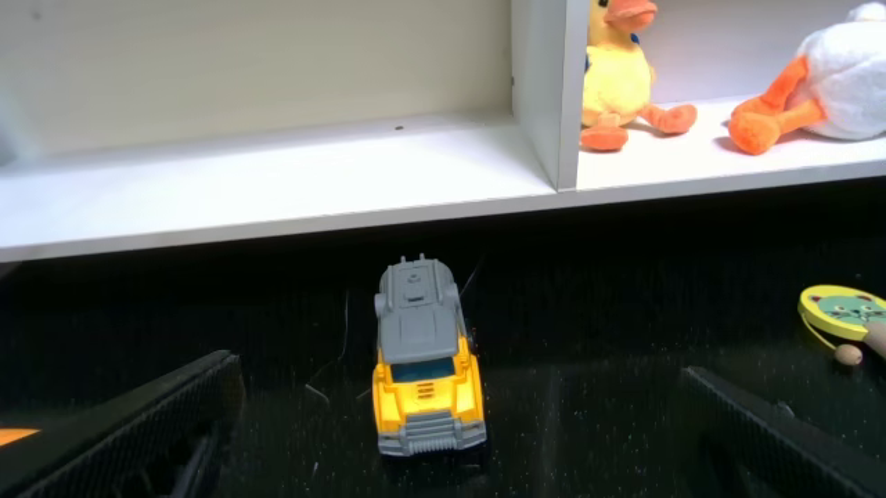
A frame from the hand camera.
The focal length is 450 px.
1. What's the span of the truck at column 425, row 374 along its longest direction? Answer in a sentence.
In real life, the truck at column 425, row 374 is about 11.0 cm long.
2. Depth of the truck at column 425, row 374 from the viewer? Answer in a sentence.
From where the picture was taken, the truck at column 425, row 374 is about 22.9 cm away.
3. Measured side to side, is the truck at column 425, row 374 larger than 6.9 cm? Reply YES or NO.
NO
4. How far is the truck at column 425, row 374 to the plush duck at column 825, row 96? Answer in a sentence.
A straight line from the truck at column 425, row 374 to the plush duck at column 825, row 96 would be 31.6 cm long.
